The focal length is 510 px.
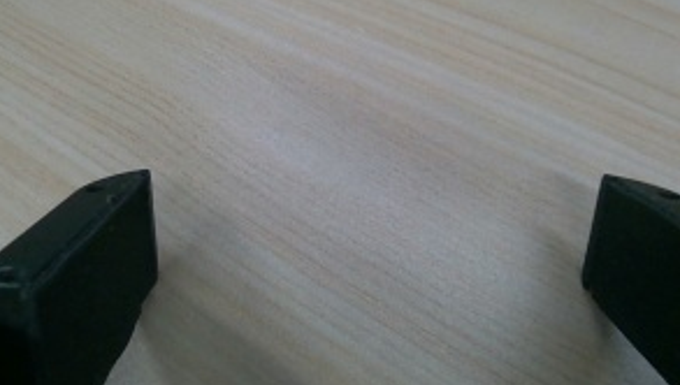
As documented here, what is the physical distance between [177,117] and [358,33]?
1.99 inches

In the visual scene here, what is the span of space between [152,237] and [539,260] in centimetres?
7.7

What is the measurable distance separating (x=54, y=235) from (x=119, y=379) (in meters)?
0.046

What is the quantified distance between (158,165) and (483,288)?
7.4 centimetres

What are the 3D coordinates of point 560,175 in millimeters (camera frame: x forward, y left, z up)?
(114, -49, 4)

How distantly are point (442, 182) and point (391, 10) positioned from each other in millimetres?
51

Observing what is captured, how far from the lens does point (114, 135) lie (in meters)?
0.114

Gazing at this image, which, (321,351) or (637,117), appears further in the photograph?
(637,117)

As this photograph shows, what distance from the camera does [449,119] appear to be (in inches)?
4.67

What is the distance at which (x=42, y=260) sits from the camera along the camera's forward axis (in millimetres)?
55

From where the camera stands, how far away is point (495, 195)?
0.365ft

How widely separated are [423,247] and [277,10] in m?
0.073

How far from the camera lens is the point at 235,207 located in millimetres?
108

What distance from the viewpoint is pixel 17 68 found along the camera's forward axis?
4.75 inches

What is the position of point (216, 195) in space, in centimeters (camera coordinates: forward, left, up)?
(10.9, 2.7, -0.1)

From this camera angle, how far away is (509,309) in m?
0.102

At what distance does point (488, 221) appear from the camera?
109mm

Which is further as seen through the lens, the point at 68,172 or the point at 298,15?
the point at 298,15

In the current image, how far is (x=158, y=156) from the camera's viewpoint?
0.368ft

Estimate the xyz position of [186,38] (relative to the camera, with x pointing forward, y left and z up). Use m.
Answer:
(0.126, 0.040, 0.040)

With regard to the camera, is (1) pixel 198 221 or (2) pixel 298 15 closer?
(1) pixel 198 221
